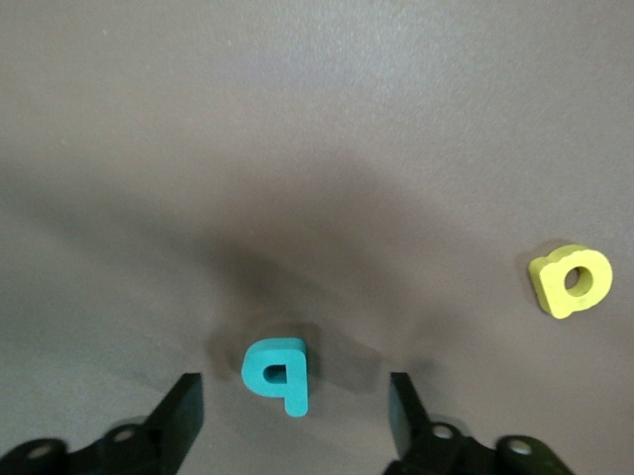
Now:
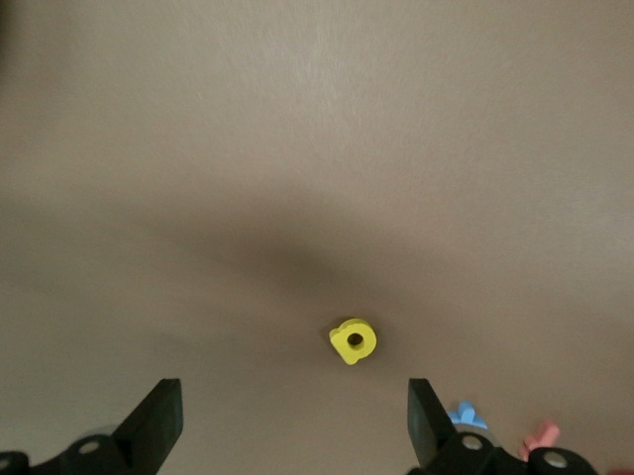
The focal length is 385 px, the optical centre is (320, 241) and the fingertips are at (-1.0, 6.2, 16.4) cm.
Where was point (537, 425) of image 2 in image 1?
out of view
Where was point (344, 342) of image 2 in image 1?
[559, 281]
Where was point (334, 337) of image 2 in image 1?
[544, 270]
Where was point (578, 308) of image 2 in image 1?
out of view
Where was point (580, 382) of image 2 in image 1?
out of view
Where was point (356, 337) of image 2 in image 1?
[580, 275]
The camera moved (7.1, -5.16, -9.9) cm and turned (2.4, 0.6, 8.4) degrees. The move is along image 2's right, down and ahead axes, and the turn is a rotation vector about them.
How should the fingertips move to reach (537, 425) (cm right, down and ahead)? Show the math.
In image 1: out of view, so can't triangulate
Depth ≈ 26.4 cm
Right of the camera ≈ 15.1 cm
Down from the camera ≈ 12.7 cm
Offset = (right, down, depth) - fingertips = (15.1, 12.7, 26.4) - (-1.0, 6.2, 16.4) = (16.1, 6.5, 10.0) cm
Between the fingers? no
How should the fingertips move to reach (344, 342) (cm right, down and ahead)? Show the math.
In image 1: (559, 281)
Lens distortion: small
Corrected for the turn = (559, 281) rotated by (-2.4, -0.6, -8.4) degrees = (559, 262)
Shift in x = 559 - 344 = 215 px
Pixels from centre = 559 - 320 = 239 px
Depth = (focal length * move right - pixels from centre * move ahead) / shift = (385 * 7.1 - 239 * (-9.9)) / 215 = (2733.5 - (-2366.1)) / 215 = 5099.6 / 215 = 23.7 cm
Right of the camera = (x - centre x) * depth / focal length = (344 - 320) * 23.7 / 385 = 1.5 cm
Down from the camera = (y - centre y) * depth / focal length = (342 - 241) * 23.7 / 385 = 6.2 cm
Offset = (right, down, depth) - fingertips = (1.5, 6.2, 23.7) - (-1.0, 6.2, 16.4) = (2.5, 0.0, 7.3) cm
Between the fingers? no
